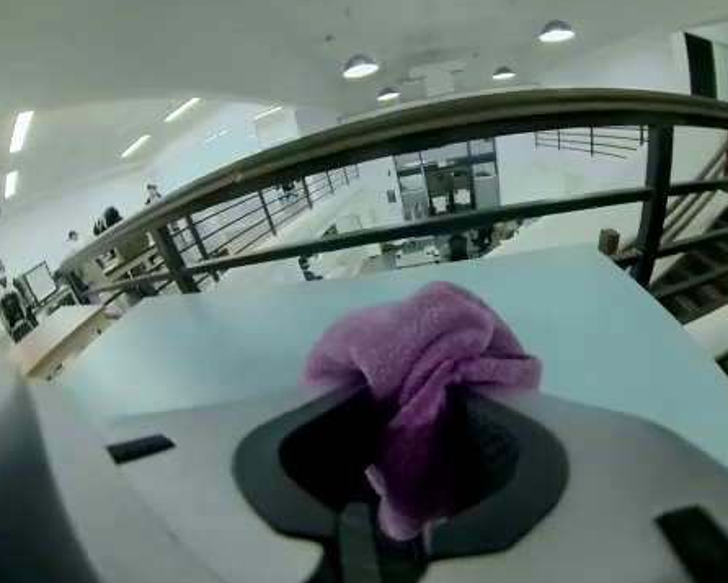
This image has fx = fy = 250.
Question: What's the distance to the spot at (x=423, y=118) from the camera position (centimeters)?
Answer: Somewhere near 37.1 cm.

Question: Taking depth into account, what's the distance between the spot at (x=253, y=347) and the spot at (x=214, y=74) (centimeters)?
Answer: I get 383.0 cm.

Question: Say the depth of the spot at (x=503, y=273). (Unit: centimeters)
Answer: Roughly 34.6 cm from the viewpoint.

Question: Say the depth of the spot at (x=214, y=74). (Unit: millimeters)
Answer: That's 2257 mm.

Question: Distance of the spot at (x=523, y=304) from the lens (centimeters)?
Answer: I'd estimate 28.2 cm.

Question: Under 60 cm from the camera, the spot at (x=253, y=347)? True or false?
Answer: true

